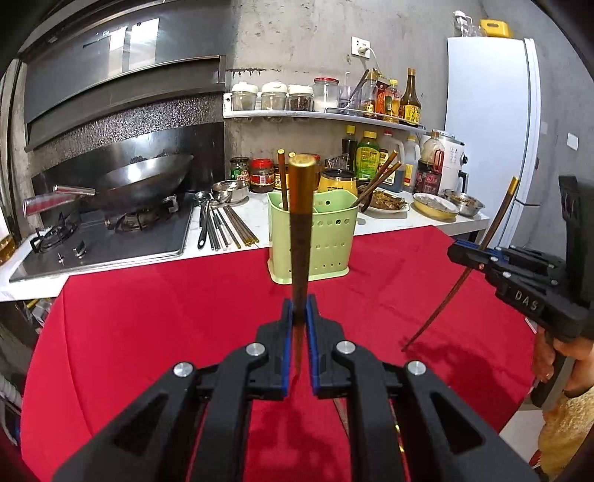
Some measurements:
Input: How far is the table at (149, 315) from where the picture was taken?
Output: 0.292 meters
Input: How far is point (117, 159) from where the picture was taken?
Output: 0.588 meters
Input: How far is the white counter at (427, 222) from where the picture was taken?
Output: 0.638 meters
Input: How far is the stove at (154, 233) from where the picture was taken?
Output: 0.494 meters
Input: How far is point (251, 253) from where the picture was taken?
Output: 0.449 meters
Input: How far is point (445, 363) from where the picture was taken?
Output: 0.239 meters
